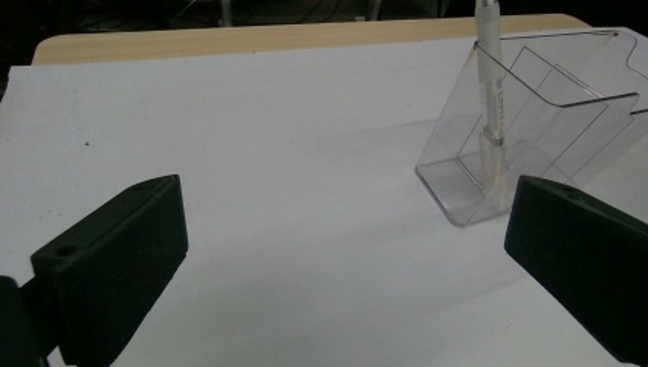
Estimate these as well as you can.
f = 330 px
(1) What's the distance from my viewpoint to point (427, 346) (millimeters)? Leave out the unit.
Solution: 174
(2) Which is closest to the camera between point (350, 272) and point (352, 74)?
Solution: point (350, 272)
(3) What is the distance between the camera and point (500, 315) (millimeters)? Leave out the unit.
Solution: 190
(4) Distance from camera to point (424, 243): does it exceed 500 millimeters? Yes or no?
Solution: No.
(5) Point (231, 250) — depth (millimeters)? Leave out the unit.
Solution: 196
